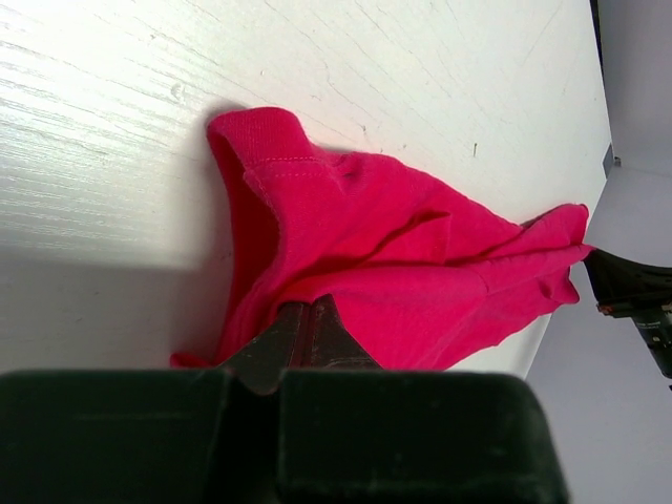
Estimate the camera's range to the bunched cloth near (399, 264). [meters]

About 0.228 meters from the camera.

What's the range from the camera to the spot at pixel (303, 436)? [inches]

Approximately 1.3 inches.

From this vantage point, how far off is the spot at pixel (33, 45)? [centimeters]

9.4 centimeters or so.

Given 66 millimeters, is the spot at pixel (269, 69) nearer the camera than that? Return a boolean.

False

